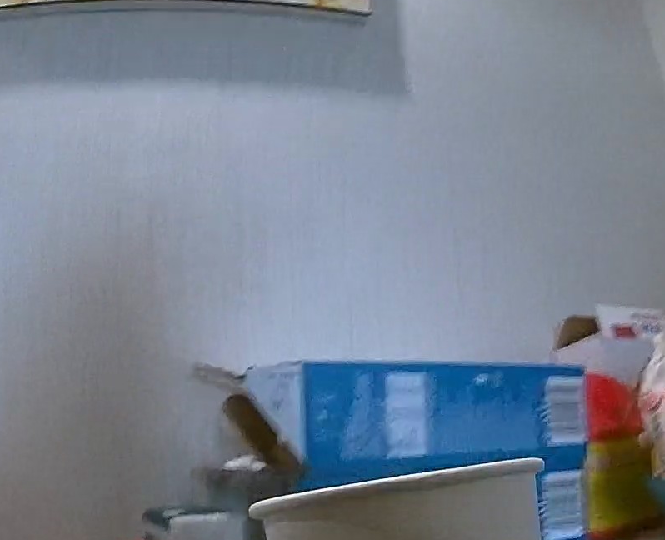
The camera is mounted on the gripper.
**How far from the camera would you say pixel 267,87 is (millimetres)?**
The depth is 908 millimetres.

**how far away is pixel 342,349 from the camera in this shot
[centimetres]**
It's 82.1 centimetres away.

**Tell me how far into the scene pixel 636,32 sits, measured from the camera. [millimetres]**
Looks like 1192 millimetres.

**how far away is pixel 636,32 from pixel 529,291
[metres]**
About 0.730 metres.

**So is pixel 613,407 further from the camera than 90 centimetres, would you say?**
no

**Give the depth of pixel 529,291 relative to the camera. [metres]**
Roughly 0.921 metres from the viewpoint.

